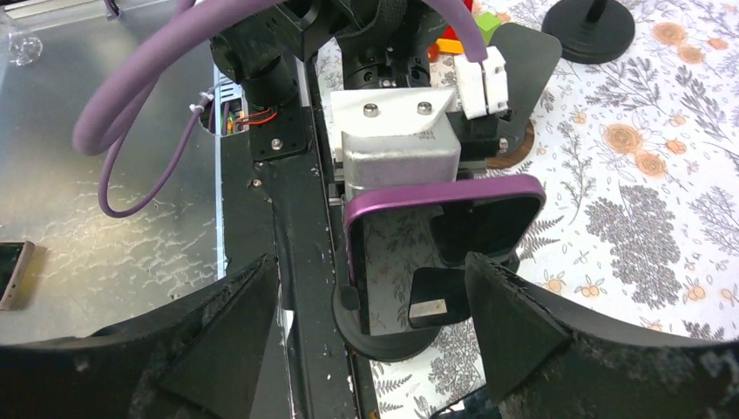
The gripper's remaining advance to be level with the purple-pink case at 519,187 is 0.3 inches.
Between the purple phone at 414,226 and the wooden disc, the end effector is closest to the purple phone.
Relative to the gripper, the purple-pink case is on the right.
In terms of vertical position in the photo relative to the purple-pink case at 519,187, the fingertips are further down.
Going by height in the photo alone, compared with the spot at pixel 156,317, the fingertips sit higher.
